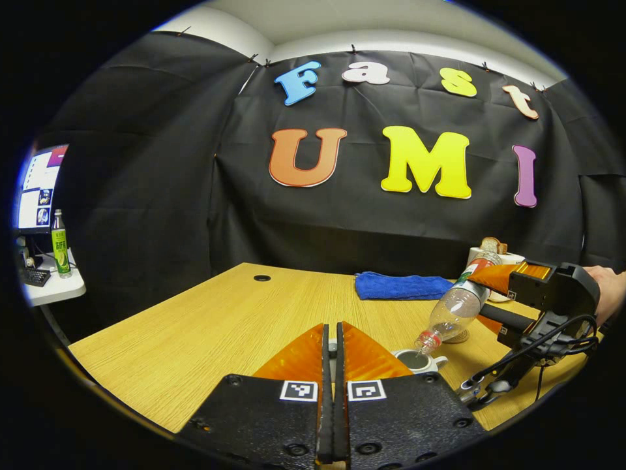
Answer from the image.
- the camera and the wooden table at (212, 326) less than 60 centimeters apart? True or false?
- True
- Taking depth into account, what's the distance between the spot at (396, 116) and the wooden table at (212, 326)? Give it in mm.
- I'd say 908 millimeters.
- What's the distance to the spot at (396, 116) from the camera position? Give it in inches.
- That's 24.5 inches.
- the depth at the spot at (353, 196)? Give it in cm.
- It's about 66.7 centimeters away.
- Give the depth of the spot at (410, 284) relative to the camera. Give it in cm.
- The camera is 51.5 centimeters from the spot at (410, 284).
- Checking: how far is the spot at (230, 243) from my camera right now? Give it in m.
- The depth is 0.806 meters.
